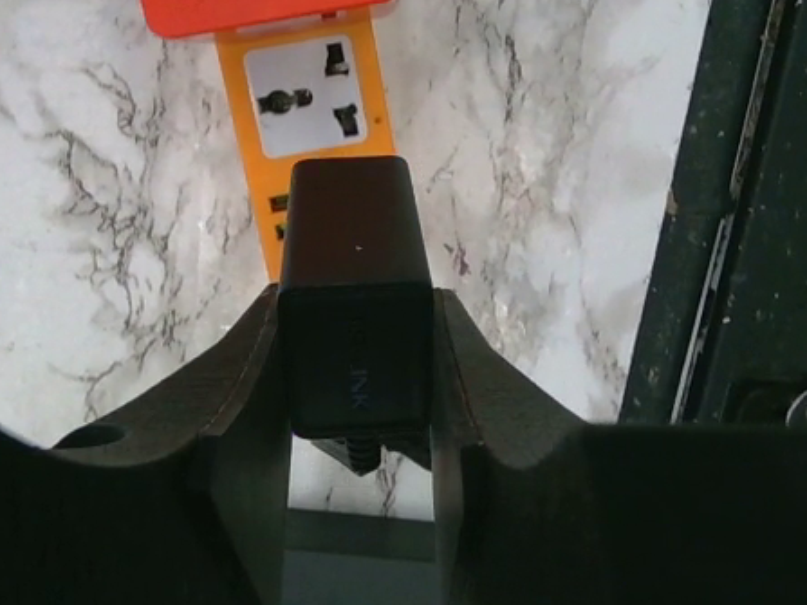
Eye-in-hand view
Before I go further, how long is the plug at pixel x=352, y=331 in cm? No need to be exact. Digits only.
6

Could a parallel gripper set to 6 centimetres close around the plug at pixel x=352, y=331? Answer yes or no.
yes

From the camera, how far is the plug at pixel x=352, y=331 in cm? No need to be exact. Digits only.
12

